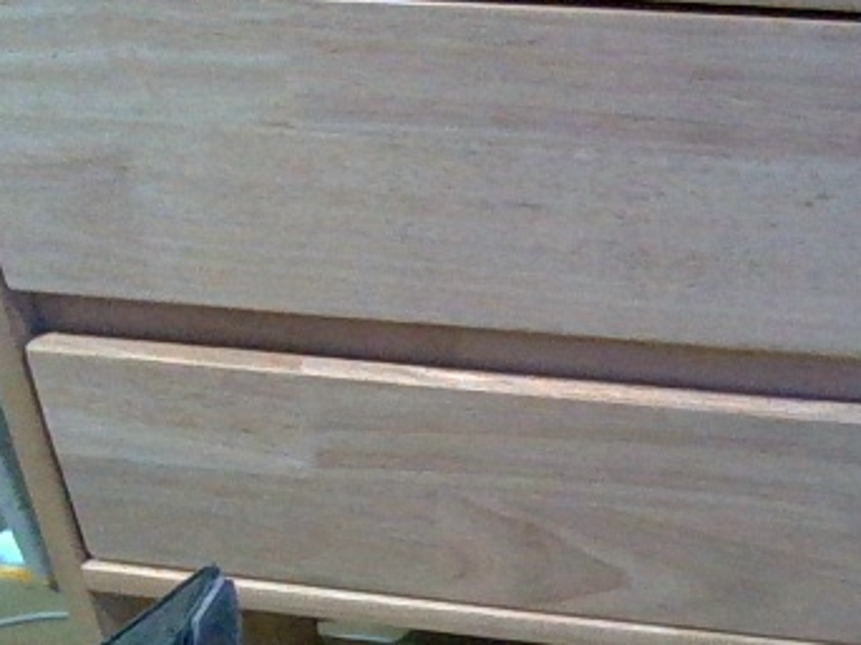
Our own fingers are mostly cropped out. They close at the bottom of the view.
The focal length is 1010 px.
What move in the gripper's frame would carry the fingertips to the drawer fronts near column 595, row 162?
Right: 0.4 in; down: 1.5 in; forward: 11.2 in.
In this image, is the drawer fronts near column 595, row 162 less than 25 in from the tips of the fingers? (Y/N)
Y.
